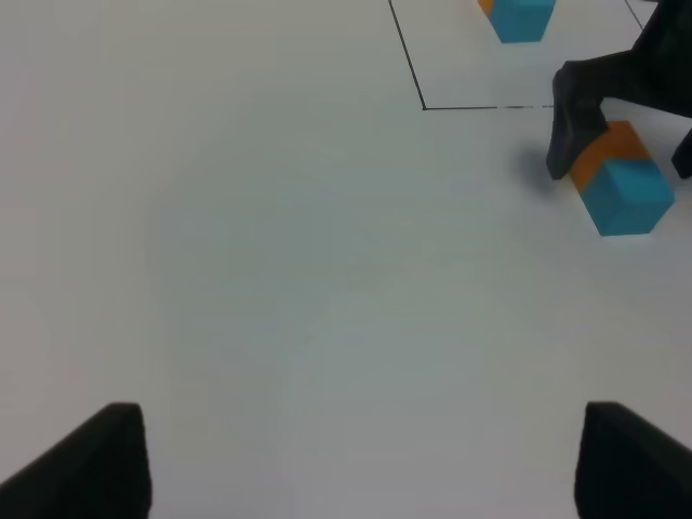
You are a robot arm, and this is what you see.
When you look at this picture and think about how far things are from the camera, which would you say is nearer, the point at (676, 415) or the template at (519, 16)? The point at (676, 415)
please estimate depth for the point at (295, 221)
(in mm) Approx. 425 mm
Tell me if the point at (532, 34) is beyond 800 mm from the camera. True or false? False
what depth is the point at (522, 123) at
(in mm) Approx. 516 mm
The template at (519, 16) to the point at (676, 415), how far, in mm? Approx. 350 mm
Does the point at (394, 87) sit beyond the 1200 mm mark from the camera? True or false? False
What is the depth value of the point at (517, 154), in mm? Approx. 494 mm
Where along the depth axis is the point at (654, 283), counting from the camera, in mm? Approx. 435 mm
